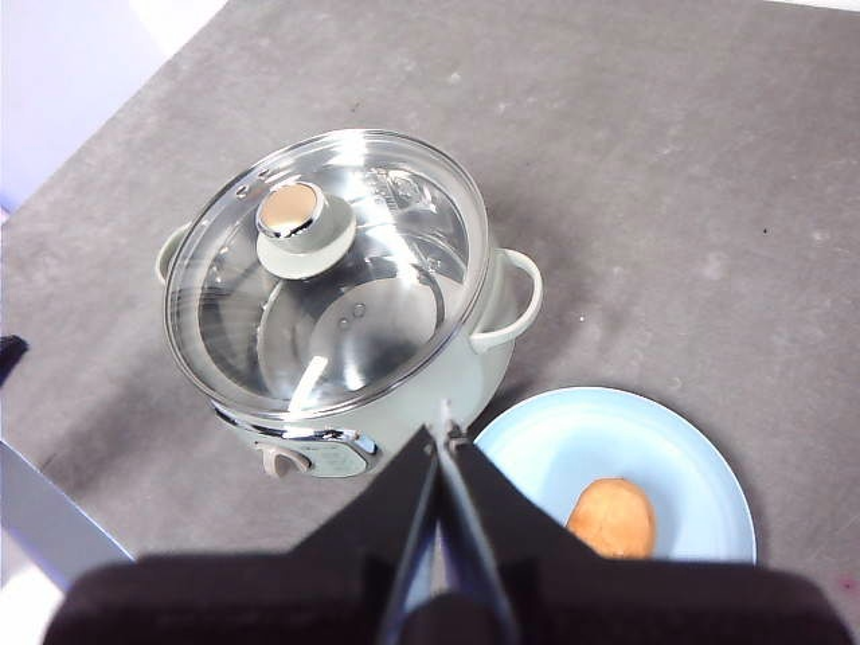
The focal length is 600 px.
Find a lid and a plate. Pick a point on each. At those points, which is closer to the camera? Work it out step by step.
Lid: pixel (320, 308), depth ≈ 54.4 cm
Plate: pixel (562, 440), depth ≈ 45.7 cm
Depths: 45.7 < 54.4
Closer: plate
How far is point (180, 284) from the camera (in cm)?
44.7
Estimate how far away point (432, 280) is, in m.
0.51
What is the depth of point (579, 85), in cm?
64.4
